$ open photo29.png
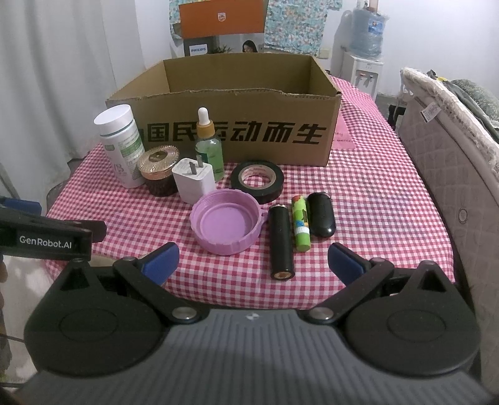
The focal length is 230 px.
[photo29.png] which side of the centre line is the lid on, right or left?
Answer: left
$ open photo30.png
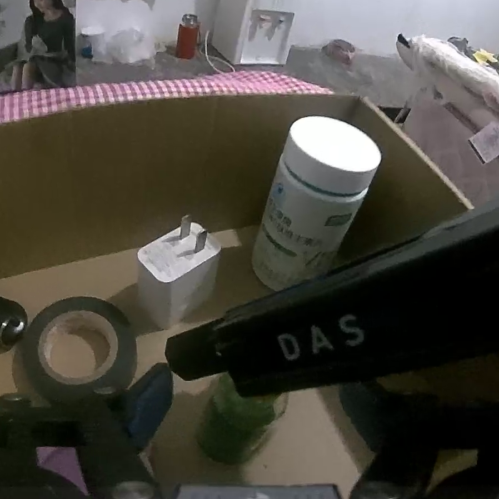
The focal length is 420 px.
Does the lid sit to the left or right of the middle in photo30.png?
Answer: right
